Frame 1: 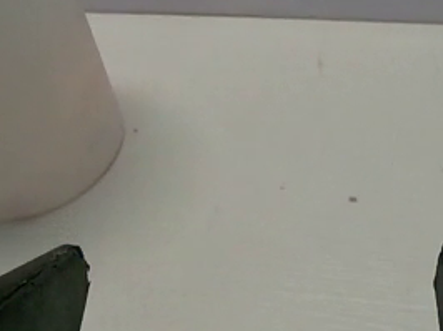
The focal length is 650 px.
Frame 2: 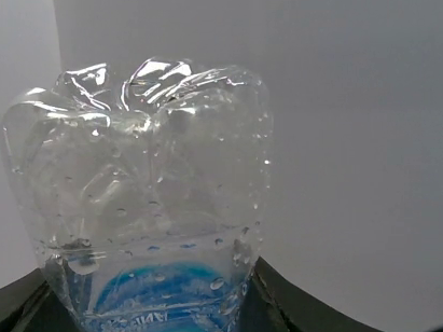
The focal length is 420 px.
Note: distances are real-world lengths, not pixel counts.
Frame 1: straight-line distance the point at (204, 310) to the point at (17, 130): 7 inches.
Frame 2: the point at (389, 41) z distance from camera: 14 inches.
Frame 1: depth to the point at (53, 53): 18 inches.
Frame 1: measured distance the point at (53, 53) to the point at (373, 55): 11 inches.
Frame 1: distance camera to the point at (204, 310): 17 inches.
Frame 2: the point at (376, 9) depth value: 14 inches.
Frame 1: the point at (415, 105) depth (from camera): 21 inches.
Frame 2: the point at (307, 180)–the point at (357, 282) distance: 4 inches.
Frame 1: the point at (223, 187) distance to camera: 20 inches.
